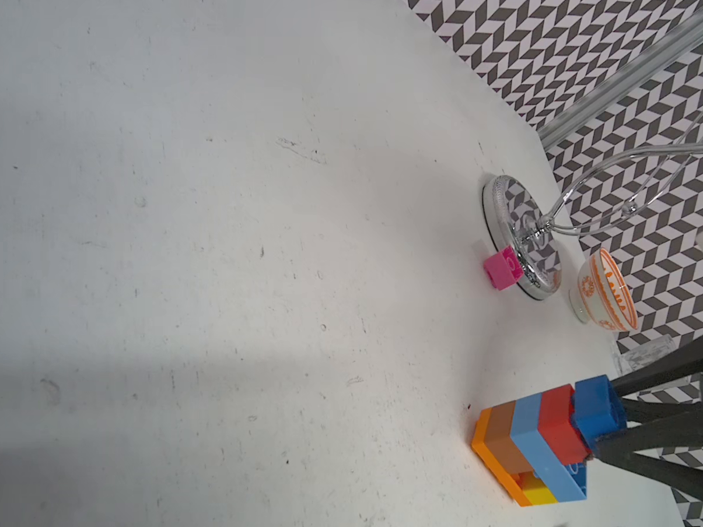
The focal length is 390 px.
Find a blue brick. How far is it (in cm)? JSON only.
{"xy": [600, 415], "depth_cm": 22.0}
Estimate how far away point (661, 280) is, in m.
0.693
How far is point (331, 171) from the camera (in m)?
0.264
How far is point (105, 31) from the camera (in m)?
0.178
